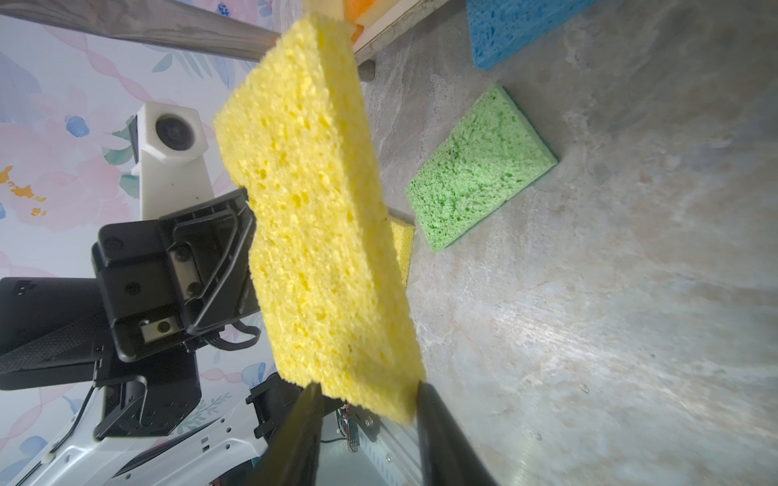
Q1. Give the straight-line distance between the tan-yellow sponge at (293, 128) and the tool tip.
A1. Approximately 0.089 meters.

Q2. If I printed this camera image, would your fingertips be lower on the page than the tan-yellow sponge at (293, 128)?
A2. Yes.

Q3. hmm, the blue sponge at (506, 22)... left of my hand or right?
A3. Right.

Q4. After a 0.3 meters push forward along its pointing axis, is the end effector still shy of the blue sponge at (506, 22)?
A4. No.

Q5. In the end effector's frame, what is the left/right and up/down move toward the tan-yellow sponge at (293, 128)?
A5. Left: 0.023 meters and up: 0.079 meters.

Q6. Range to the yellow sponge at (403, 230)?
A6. Approximately 0.291 meters.

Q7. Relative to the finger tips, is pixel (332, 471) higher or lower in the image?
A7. Lower.

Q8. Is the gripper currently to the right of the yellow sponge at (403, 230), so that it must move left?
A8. No.

